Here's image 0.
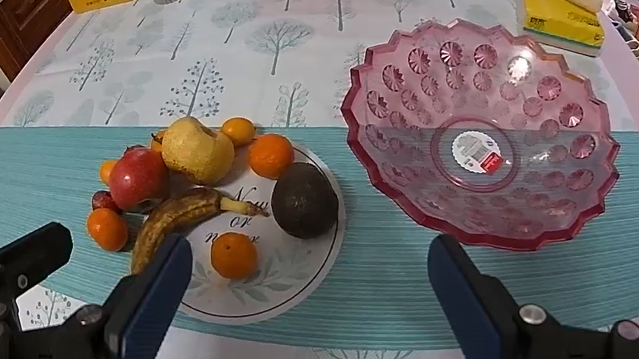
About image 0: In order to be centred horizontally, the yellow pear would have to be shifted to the right.
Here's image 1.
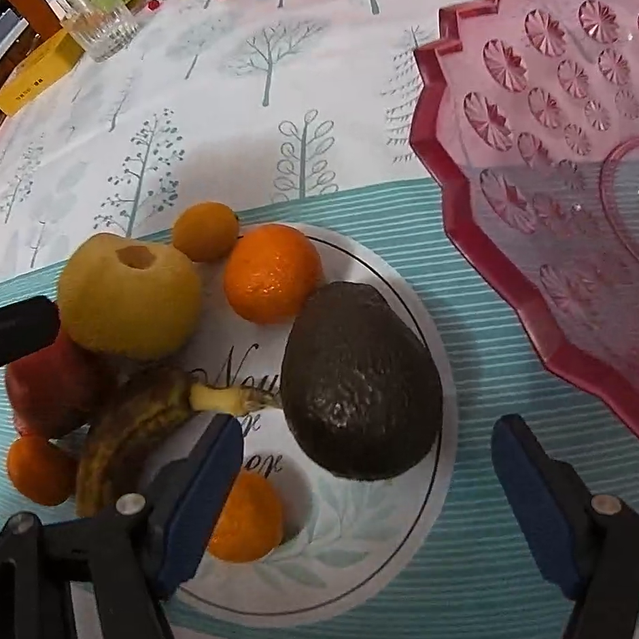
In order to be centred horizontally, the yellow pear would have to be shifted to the right.
